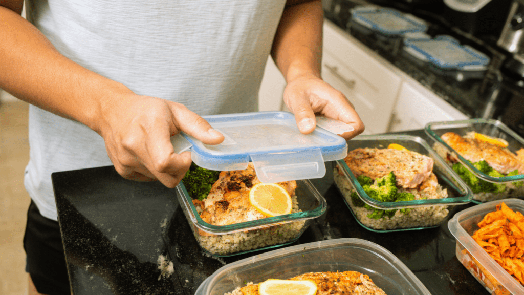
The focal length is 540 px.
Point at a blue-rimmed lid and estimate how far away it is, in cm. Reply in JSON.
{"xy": [265, 146], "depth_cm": 58.9}
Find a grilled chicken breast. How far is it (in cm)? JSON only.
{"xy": [235, 197], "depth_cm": 65.2}
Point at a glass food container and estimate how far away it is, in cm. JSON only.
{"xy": [256, 227], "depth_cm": 60.8}
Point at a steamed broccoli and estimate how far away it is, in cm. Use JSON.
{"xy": [380, 194], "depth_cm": 69.0}
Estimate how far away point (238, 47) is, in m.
0.805
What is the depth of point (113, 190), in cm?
71.5
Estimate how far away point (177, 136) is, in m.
0.591
